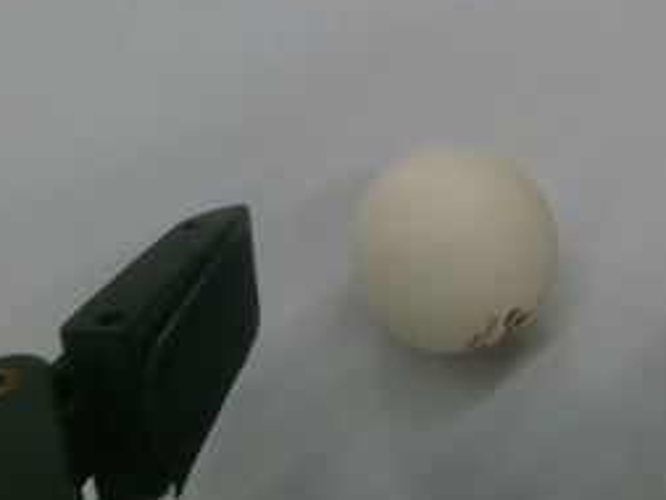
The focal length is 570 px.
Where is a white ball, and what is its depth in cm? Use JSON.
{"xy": [454, 248], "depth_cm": 9.7}
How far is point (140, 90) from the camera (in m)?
0.153
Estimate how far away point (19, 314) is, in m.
0.118
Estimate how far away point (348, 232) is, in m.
0.135
